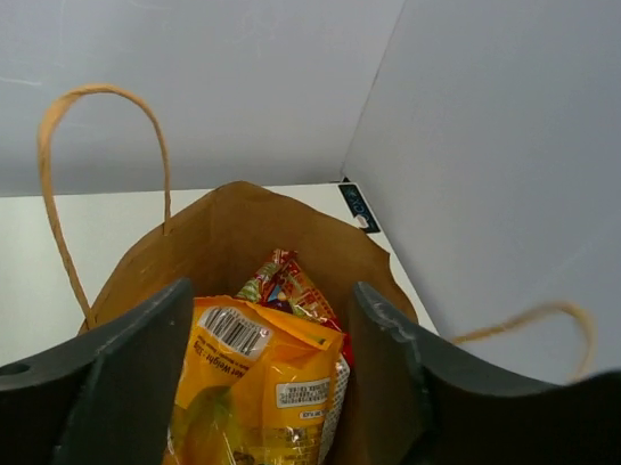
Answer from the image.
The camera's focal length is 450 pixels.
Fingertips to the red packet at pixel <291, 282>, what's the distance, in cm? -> 16.8 centimetres
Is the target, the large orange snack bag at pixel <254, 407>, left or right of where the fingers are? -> left
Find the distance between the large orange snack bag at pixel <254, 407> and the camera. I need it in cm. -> 25.5 centimetres
